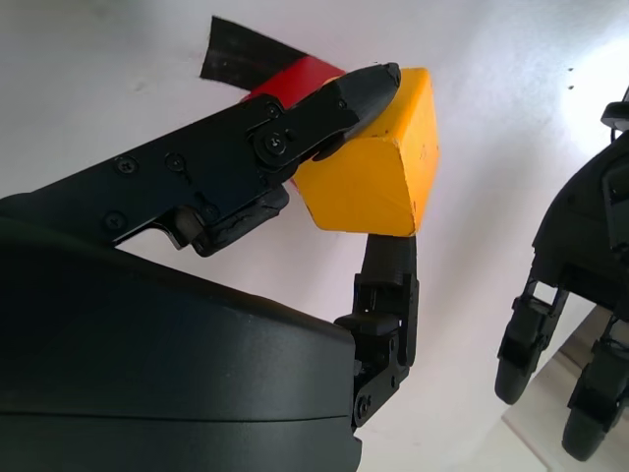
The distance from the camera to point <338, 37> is 21.5 centimeters.
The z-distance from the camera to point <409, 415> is 52.8 centimeters.
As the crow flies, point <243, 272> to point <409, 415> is 37.9 centimeters.
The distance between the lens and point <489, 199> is 35.6 centimeters.
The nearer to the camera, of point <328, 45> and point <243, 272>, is point <328, 45>.
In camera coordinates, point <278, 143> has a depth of 8.9 centimeters.
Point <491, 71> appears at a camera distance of 27.7 centimeters.
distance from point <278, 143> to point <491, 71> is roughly 24.9 centimeters
